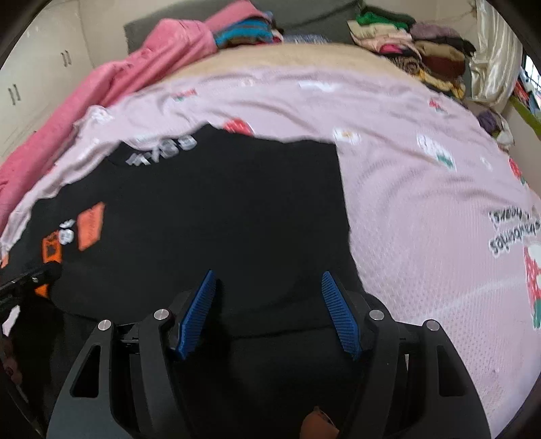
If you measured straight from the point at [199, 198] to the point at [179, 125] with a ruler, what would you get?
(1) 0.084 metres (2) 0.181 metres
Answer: 2
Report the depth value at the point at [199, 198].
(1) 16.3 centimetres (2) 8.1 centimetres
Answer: 1
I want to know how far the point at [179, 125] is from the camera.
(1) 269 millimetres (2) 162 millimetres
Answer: 1
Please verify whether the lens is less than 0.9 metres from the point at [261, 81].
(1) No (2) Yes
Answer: 2
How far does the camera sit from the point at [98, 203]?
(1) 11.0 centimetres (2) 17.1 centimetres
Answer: 2
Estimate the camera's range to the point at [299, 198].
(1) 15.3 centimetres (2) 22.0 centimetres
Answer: 1
